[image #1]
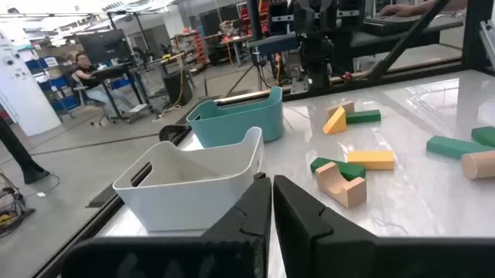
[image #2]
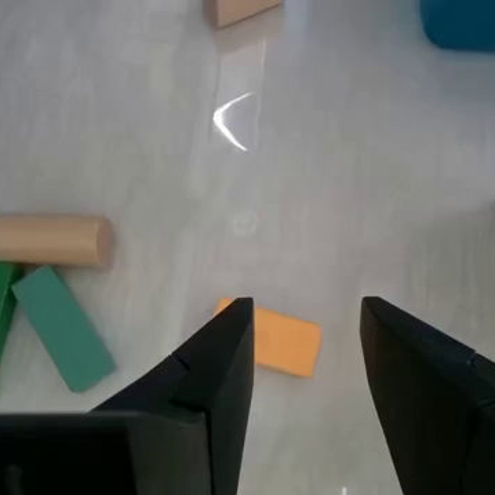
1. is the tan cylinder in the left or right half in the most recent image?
Left.
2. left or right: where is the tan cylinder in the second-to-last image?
Right.
